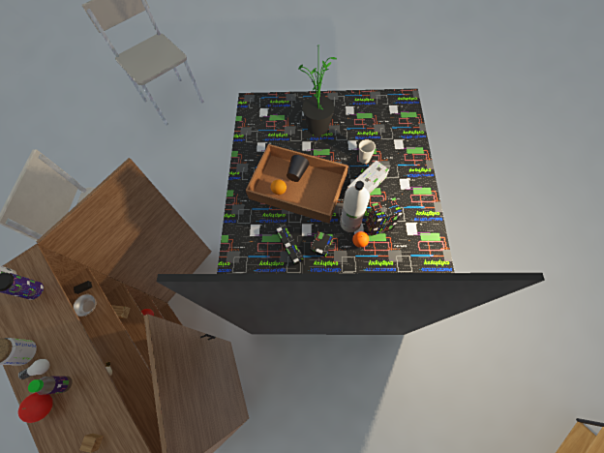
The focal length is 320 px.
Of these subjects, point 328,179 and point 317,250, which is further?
point 328,179

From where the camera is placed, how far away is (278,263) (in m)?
1.29

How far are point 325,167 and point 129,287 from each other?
1.23 metres

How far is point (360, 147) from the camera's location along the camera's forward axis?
1439 mm

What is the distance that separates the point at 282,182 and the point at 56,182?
1358 mm

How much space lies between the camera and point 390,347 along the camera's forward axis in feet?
6.48

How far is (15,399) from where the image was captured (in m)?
1.94

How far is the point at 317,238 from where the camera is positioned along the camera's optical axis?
130.3 cm

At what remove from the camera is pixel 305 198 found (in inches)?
55.53

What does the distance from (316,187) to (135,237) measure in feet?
2.98

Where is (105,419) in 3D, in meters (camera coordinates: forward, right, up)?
(0.901, -0.558, -0.546)

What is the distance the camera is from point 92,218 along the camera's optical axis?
1.27m

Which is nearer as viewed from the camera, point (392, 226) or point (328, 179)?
point (392, 226)

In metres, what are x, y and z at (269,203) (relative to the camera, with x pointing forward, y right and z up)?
(1.393, -0.142, 0.102)

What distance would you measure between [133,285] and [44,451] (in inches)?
36.35

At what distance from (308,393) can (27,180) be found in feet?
6.25

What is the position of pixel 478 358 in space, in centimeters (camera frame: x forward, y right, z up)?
(193.0, 107.6, -80.2)

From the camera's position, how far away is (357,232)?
1.29 m

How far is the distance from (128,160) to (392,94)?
4.280 feet

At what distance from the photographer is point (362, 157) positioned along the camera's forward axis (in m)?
1.44
